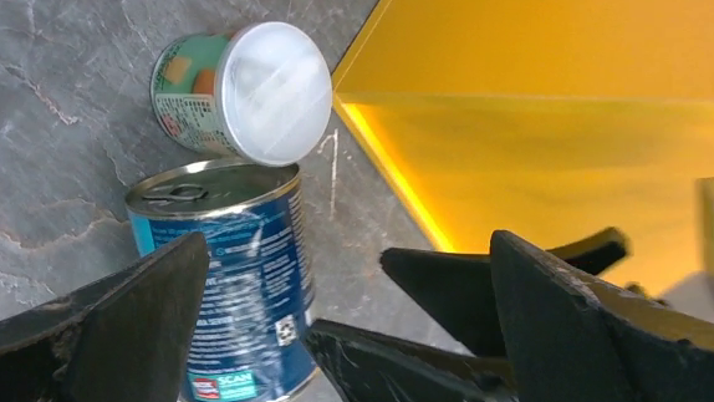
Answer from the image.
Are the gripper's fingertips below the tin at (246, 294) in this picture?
No.
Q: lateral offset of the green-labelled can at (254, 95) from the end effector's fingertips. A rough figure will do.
Left by 4 cm.
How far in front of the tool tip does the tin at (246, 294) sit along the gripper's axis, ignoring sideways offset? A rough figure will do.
2 cm.
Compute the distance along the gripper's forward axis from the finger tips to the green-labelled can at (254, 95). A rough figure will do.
9 cm.
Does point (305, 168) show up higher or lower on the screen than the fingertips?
Higher.
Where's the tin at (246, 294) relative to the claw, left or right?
Left.
